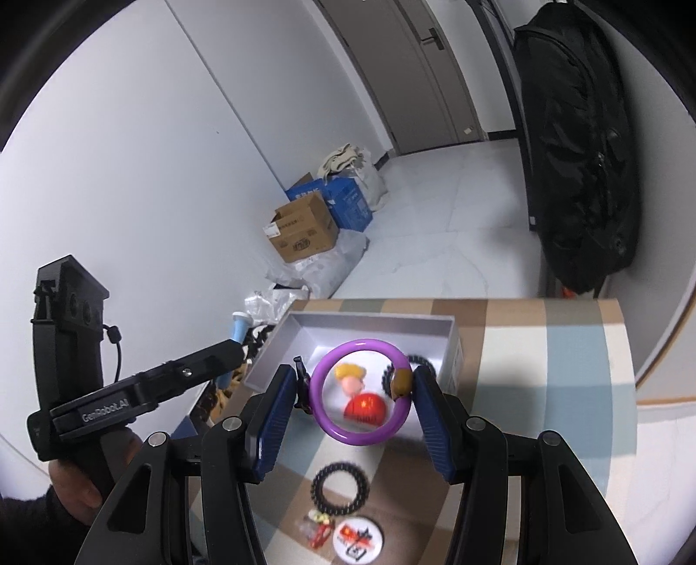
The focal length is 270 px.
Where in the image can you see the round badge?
(355, 541)

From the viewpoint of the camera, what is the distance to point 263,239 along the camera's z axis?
1.202m

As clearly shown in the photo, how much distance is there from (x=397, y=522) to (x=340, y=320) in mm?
191

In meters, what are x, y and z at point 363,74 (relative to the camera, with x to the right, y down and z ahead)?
(0.066, -1.990, 1.715)

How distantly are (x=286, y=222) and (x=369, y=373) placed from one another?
3.173 ft

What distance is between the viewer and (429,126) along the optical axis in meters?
1.925

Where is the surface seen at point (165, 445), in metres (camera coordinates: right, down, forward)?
(-0.059, 0.045, 0.059)

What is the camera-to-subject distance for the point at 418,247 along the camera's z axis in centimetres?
112.4

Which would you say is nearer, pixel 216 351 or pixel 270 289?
pixel 216 351

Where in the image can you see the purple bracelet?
(320, 413)

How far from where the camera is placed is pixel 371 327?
24.9 cm

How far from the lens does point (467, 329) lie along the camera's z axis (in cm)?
25.3

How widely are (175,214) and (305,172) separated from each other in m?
0.826

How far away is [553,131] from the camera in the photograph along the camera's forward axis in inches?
8.33

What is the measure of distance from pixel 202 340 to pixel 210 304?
0.152 m

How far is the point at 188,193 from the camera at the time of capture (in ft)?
2.834

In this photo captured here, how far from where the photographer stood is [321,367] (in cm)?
12.2

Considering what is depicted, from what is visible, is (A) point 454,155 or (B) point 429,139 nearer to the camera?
(A) point 454,155

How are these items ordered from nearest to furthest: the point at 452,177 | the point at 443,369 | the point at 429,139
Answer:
the point at 443,369
the point at 452,177
the point at 429,139
